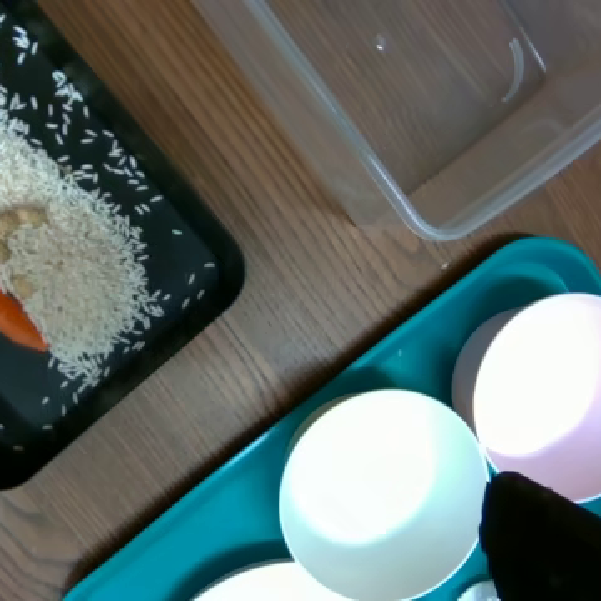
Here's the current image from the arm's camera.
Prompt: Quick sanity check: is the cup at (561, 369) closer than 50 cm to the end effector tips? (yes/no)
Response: yes

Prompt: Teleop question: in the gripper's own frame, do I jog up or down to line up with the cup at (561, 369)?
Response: down

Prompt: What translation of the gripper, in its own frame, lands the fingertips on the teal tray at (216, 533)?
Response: left 0.7 cm; down 20.0 cm; forward 16.4 cm

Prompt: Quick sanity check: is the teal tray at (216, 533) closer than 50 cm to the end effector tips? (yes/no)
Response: yes

